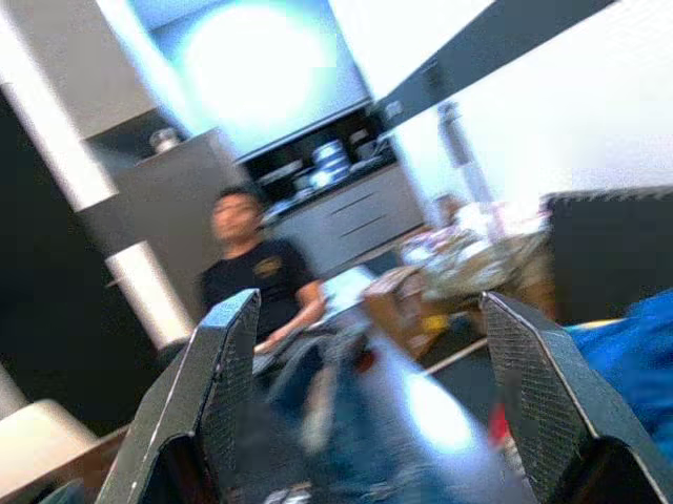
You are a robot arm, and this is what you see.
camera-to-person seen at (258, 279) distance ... 131.9 cm
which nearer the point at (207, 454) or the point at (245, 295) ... The point at (207, 454)
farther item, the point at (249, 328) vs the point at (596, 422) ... The point at (249, 328)
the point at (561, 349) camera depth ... 7.9 cm
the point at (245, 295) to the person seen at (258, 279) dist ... 124.1 cm
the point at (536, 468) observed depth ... 8.2 cm
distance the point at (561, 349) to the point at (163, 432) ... 7.0 cm
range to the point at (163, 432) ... 6.6 cm
